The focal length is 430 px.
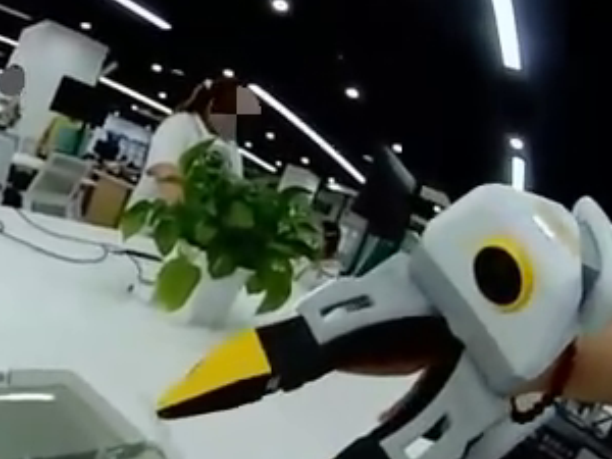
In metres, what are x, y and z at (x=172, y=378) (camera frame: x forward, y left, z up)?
(0.475, 0.157, -0.178)

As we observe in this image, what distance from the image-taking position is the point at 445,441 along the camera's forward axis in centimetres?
14.8

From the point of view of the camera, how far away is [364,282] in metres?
0.191

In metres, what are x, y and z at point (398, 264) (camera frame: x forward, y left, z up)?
(0.200, -0.044, -0.015)

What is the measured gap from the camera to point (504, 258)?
0.144 metres

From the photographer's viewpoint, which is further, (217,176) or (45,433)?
(217,176)

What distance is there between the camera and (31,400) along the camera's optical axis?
25.4cm

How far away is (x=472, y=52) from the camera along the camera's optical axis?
3428mm

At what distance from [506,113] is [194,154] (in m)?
4.104

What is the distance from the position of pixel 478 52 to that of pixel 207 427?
12.716ft

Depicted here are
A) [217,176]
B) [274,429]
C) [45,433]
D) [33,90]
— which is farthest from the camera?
[33,90]

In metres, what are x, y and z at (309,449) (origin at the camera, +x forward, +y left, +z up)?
(0.461, -0.014, -0.254)

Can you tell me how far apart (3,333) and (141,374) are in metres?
0.168

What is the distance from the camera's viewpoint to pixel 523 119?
391.4 centimetres

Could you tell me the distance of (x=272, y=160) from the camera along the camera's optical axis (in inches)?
241.55

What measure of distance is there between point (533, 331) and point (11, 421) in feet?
1.012

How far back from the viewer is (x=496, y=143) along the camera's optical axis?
14.935ft

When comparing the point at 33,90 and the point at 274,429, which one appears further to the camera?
the point at 33,90

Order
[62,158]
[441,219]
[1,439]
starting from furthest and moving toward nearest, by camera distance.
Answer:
1. [62,158]
2. [1,439]
3. [441,219]

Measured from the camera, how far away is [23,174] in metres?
2.598

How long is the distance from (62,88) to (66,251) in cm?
327.5

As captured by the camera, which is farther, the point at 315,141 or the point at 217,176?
the point at 315,141

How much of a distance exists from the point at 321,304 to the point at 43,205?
305.3 centimetres
